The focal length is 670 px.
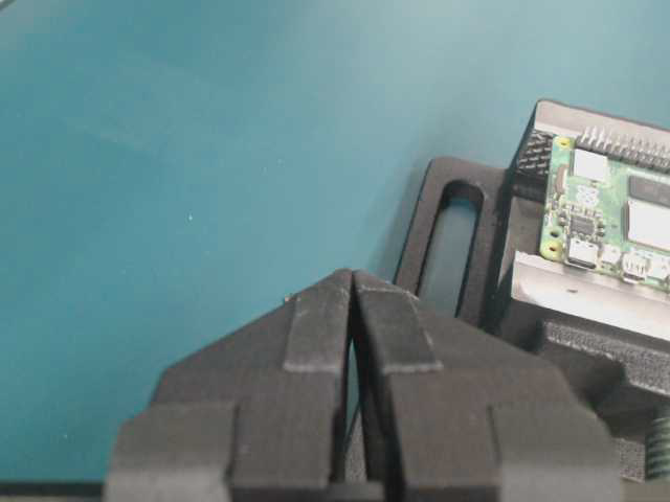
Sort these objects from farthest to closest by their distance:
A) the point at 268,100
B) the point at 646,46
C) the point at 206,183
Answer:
1. the point at 646,46
2. the point at 268,100
3. the point at 206,183

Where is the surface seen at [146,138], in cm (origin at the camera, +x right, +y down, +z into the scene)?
(-7.3, -4.5, 27.5)

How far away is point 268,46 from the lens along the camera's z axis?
31.7cm

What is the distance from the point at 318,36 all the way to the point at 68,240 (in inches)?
6.22

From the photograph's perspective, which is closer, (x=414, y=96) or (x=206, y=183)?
(x=206, y=183)

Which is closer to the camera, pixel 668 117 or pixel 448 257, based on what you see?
pixel 448 257

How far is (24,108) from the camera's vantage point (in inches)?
11.10

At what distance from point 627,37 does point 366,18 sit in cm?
13.6

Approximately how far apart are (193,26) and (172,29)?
10mm

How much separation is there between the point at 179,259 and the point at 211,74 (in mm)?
103

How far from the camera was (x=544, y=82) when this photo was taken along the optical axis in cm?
31.4

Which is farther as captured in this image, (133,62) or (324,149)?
(133,62)

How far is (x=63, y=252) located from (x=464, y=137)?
16.9cm

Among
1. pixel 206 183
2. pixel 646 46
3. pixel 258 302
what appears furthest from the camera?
pixel 646 46

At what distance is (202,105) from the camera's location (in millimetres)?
290

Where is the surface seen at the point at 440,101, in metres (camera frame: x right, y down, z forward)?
(0.053, -0.065, 0.300)

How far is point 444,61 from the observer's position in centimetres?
31.9

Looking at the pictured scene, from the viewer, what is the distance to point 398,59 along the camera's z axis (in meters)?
0.318

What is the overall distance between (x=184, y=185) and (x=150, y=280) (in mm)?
46

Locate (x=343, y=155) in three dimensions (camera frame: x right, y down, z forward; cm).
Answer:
(0.9, -3.8, 27.7)

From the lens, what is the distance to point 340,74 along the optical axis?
0.308 m

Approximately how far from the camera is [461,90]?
307 mm

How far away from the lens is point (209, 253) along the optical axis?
0.796ft
